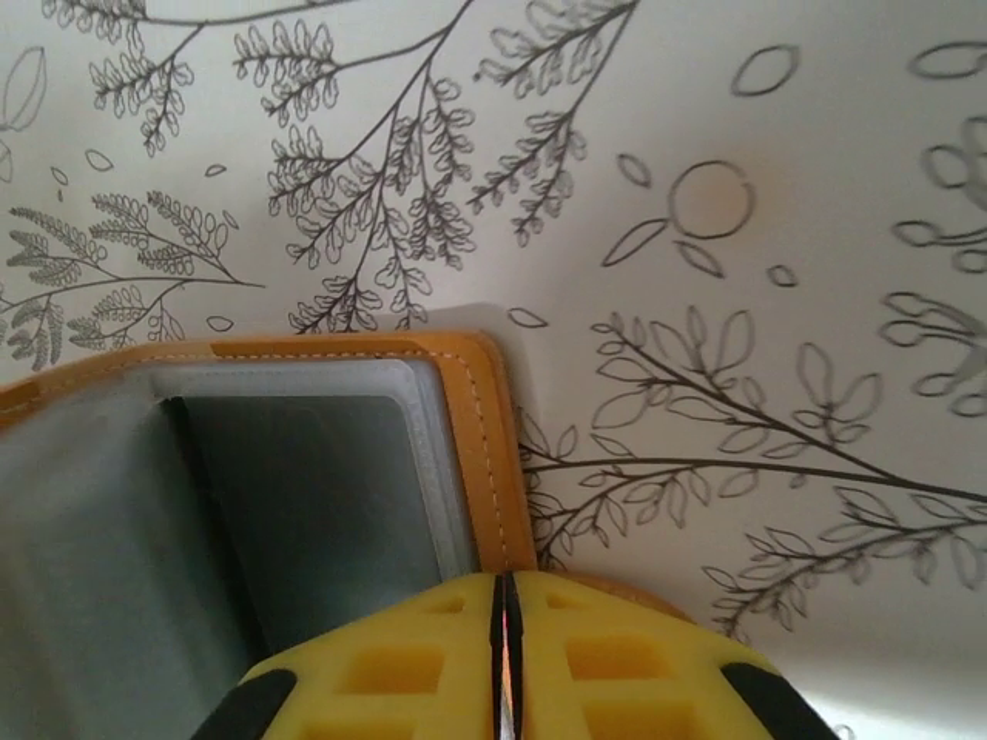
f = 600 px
My fingers vs the card holder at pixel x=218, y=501: how far apart, left to right?
A. left by 5.6cm
B. right by 5.6cm
Answer: A.
Distance of the card holder from the lens?
A. 20.7cm
B. 11.7cm
C. 6.6cm
Answer: B.
